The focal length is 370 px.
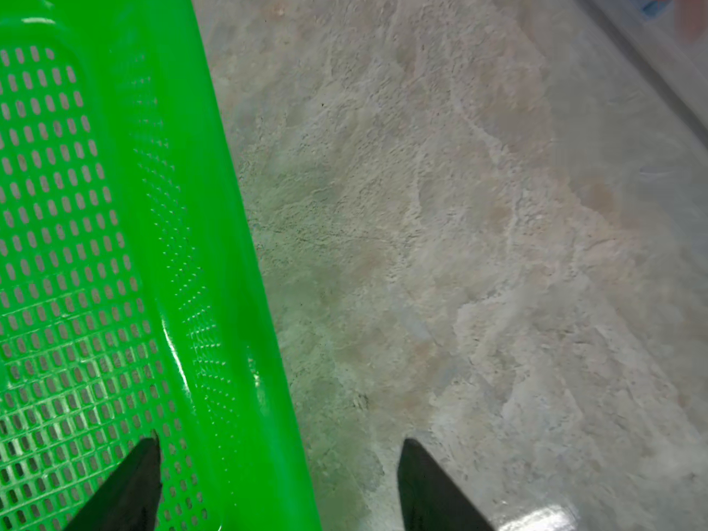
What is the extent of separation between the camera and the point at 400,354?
0.222 metres

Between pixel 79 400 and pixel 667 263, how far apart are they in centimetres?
31.3

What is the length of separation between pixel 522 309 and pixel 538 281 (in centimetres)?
1.8

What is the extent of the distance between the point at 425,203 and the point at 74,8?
0.208 m

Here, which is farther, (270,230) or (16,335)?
(270,230)

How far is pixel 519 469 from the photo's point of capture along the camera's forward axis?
21.5 centimetres

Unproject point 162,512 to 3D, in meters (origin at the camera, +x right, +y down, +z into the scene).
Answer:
(-0.111, 0.134, 0.201)

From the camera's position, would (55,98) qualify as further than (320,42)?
No

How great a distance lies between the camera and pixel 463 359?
0.220m

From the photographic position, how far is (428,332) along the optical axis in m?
0.221

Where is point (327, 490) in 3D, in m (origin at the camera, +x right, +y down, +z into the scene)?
(-0.018, 0.122, 0.221)

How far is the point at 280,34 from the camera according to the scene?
24.1 centimetres

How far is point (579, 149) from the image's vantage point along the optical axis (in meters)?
0.225

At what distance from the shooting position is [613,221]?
0.733 feet

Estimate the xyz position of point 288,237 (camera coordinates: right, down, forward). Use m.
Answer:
(-0.044, -0.017, 0.230)

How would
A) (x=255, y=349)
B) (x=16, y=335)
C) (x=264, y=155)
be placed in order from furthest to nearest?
(x=264, y=155)
(x=16, y=335)
(x=255, y=349)

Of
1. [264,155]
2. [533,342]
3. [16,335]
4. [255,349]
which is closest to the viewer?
[255,349]

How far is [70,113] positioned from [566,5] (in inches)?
10.96

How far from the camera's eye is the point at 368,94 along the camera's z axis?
0.776 feet

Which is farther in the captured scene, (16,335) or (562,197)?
(562,197)

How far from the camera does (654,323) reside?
22.2 cm

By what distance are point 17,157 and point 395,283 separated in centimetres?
21.2

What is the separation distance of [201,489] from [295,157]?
7.90 inches
